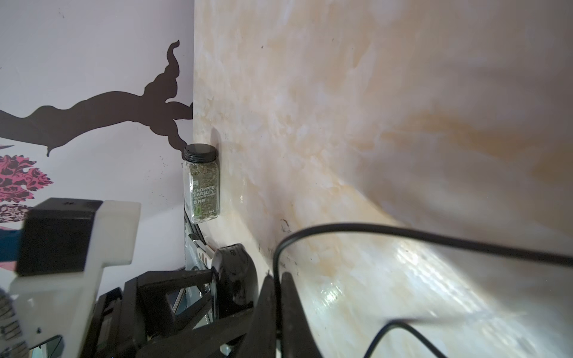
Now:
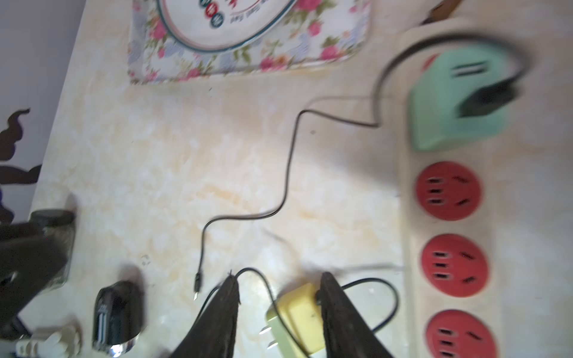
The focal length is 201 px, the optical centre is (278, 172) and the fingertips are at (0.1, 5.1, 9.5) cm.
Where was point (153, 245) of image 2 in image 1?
[295, 210]
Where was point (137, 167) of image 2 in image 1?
[269, 89]
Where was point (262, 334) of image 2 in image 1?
out of view
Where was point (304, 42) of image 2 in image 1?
out of view
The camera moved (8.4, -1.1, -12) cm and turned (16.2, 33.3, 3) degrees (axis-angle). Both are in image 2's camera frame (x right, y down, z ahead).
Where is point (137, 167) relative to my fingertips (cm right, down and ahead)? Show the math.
Same point in image 1: (269, 89)
Lens distortion: small, but non-square pixels can throw off triangulation
Estimated depth ≈ 27.3 cm
Right of the camera = (x - centre x) * depth / focal length = (137 - 278) * 27.3 / 201 = -19.2 cm
Down from the camera = (y - centre y) * depth / focal length = (167 - 172) * 27.3 / 201 = -0.7 cm
From the fingertips = (right, down, depth) - fingertips = (-19.2, -0.7, 27.3) - (0.1, 5.1, 9.5) = (-19.3, -5.8, 17.8) cm
Between the fingers? no
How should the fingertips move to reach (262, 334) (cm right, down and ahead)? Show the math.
Same point in image 1: out of view, so can't triangulate
Estimated depth ≈ 20.2 cm
Right of the camera ≈ -1.6 cm
Down from the camera ≈ 15.2 cm
From the fingertips = (right, down, depth) - fingertips = (-1.6, 15.2, 20.2) - (0.1, 5.1, 9.5) = (-1.7, 10.1, 10.7) cm
Between the fingers? no
